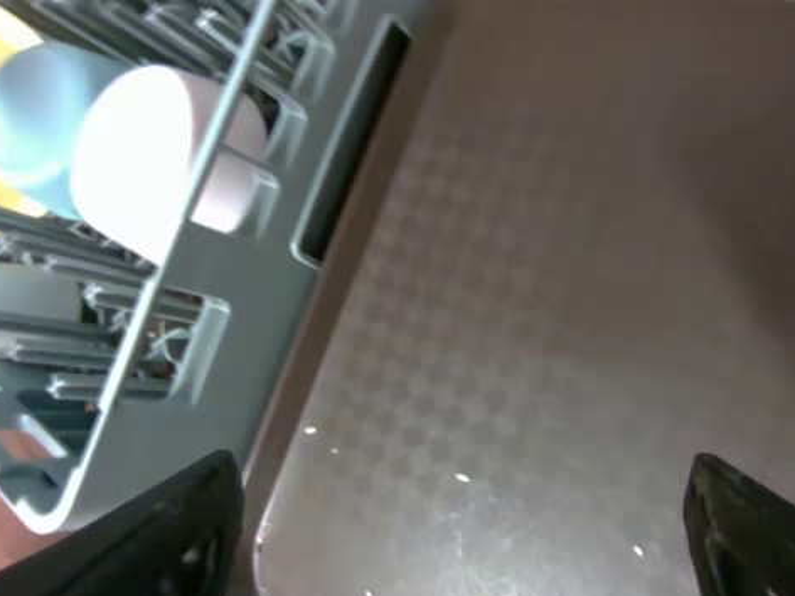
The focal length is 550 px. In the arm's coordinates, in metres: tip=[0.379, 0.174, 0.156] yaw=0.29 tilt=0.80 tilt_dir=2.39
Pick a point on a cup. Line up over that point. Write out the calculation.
Cup: pixel (44, 90)
Spot straight below the gripper: (629, 461)
Gap right in the image ≈ -0.324 m
Gap up in the image ≈ 0.220 m
Image right, in the arm's axes = (cos(yaw), sin(yaw)) = (cos(0.29), sin(0.29)) = (0.958, 0.286)
Image up, in the arm's axes = (-sin(yaw), cos(yaw)) = (-0.286, 0.958)
Move = gap right × image right + gap up × image up = -0.324 × (0.958, 0.286) + 0.220 × (-0.286, 0.958) = (-0.373, 0.118) m
Target = tip + move = (0.379, 0.174) + (-0.373, 0.118) = (0.006, 0.292) m
Length of the move = √((-0.373)² + 0.118²) = 0.391 m
Already lined up (within 0.02 m)? 0.391 ≥ 0.02, so no
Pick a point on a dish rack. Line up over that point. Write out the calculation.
Dish rack: pixel (118, 443)
Spot straight below the gripper: (629, 461)
Gap right in the image ≈ -0.220 m
Gap up in the image ≈ 0.005 m
Image right, in the arm's axes = (cos(yaw), sin(yaw)) = (cos(0.29), sin(0.29)) = (0.958, 0.286)
Image up, in the arm's axes = (-sin(yaw), cos(yaw)) = (-0.286, 0.958)
Move = gap right × image right + gap up × image up = -0.220 × (0.958, 0.286) + 0.005 × (-0.286, 0.958) = (-0.212, -0.058) m
Target = tip + move = (0.379, 0.174) + (-0.212, -0.058) = (0.167, 0.116) m
Length of the move = √((-0.212)² + (-0.058)²) = 0.220 m
Already lined up (within 0.02 m)? 0.220 ≥ 0.02, so no
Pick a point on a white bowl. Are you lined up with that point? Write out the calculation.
White bowl: pixel (149, 117)
Spot straight below the gripper: (629, 461)
Gap right in the image ≈ -0.219 m
Gap up in the image ≈ 0.174 m
Image right, in the arm's axes = (cos(yaw), sin(yaw)) = (cos(0.29), sin(0.29)) = (0.958, 0.286)
Image up, in the arm's axes = (-sin(yaw), cos(yaw)) = (-0.286, 0.958)
Move = gap right × image right + gap up × image up = -0.219 × (0.958, 0.286) + 0.174 × (-0.286, 0.958) = (-0.260, 0.104) m
Target = tip + move = (0.379, 0.174) + (-0.260, 0.104) = (0.119, 0.278) m
Length of the move = √((-0.260)² + 0.104²) = 0.280 m
Lined up (within 0.02 m)? 0.280 ≥ 0.02, so no
